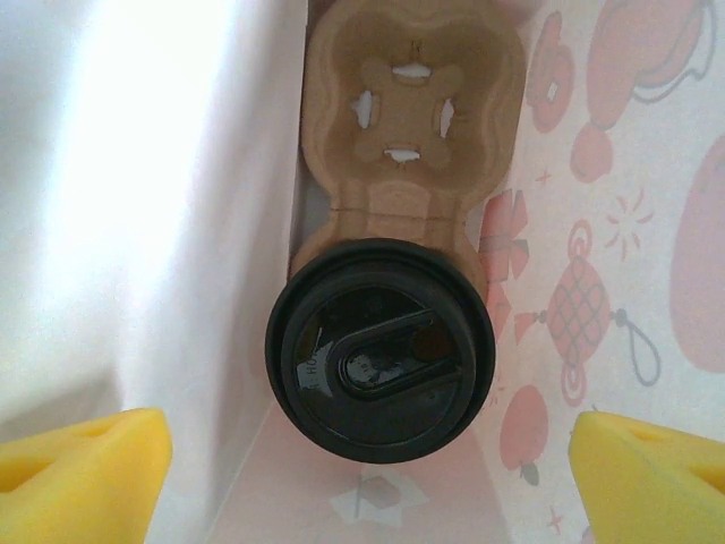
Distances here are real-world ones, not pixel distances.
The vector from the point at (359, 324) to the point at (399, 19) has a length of 14.8 centimeters.
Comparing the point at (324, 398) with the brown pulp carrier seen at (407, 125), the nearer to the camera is the point at (324, 398).
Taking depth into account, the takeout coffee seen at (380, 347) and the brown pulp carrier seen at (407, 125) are 14.8 centimeters apart.
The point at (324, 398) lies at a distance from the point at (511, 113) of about 16.5 centimeters.
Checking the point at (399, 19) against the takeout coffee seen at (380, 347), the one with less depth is the takeout coffee seen at (380, 347).
